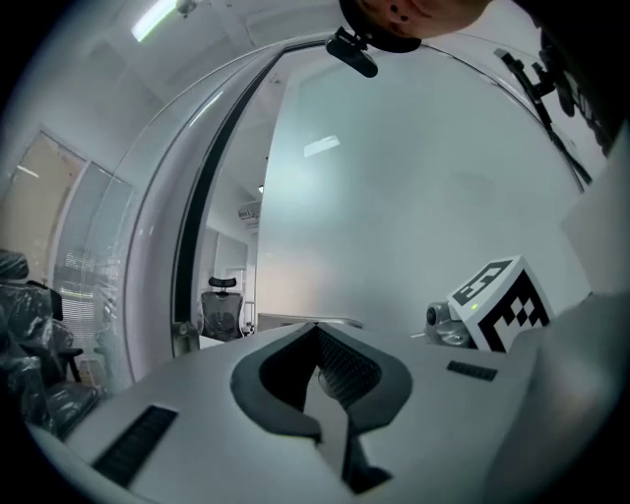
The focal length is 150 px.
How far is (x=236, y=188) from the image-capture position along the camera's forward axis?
11.291 feet

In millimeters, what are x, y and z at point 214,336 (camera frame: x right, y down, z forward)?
(-1126, 937, 1331)

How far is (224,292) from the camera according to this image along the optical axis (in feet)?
5.279

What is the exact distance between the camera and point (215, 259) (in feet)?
9.685

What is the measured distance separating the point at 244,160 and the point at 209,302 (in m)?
2.769

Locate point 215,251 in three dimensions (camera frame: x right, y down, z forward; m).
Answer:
(-2.252, -0.010, 2.963)

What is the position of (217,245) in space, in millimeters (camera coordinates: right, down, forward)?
(-2243, -145, 3022)

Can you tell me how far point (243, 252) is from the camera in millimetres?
3952

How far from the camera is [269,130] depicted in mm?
2038

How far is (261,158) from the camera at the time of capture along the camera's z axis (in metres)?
2.674

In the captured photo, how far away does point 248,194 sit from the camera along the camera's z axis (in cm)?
379.4

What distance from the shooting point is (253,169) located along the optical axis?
292.3 cm

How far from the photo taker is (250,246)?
4.229 meters

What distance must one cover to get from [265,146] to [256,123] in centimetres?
51.0
